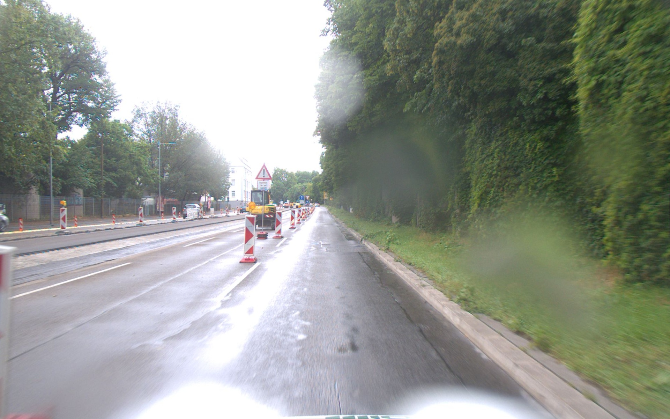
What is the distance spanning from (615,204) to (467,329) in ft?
10.4

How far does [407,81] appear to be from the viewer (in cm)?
2235

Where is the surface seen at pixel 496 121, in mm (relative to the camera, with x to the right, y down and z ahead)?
(3936, -2039, 14221)

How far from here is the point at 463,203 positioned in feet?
63.2

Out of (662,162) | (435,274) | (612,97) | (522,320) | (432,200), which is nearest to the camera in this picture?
(522,320)

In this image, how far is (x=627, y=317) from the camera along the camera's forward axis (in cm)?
621

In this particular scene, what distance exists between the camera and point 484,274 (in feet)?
32.7

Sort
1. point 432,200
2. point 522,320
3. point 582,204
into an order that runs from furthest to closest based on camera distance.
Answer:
point 432,200 → point 582,204 → point 522,320

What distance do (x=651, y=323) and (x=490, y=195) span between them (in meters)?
9.17

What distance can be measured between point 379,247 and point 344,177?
51630mm

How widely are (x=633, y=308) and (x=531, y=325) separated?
124 cm

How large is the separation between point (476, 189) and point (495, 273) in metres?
6.10

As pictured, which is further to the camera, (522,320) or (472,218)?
(472,218)

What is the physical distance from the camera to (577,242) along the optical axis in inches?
524

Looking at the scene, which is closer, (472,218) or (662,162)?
(662,162)

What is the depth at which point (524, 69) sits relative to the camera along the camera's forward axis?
42.5ft

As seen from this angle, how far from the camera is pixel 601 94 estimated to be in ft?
29.0

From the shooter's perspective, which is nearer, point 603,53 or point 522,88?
point 603,53

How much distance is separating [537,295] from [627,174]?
207cm

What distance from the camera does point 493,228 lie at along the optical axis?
15176mm

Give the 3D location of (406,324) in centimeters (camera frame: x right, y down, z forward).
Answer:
(88, 149, 749)

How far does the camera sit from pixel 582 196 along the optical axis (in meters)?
13.2

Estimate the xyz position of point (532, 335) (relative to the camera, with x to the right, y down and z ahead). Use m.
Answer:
(2.07, 1.33, 6.09)
